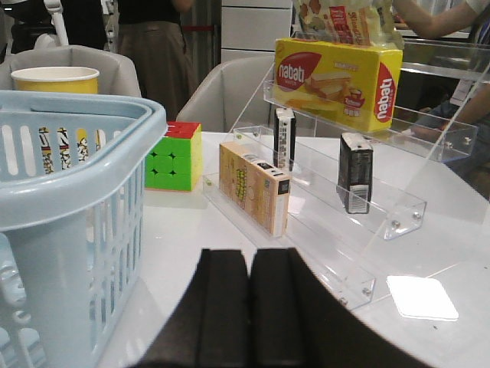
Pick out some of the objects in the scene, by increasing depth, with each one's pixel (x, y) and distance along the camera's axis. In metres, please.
light blue plastic basket: [72, 169], 0.205 m
black small box: [354, 184], 0.386 m
yellow nabati box: [353, 86], 0.437 m
snack bag: [360, 22], 0.460 m
black small box: [285, 119], 0.478 m
beige small box: [259, 188], 0.484 m
red and green cube: [175, 162], 0.586 m
beige chair: [118, 76], 1.035 m
beige chair: [220, 98], 1.053 m

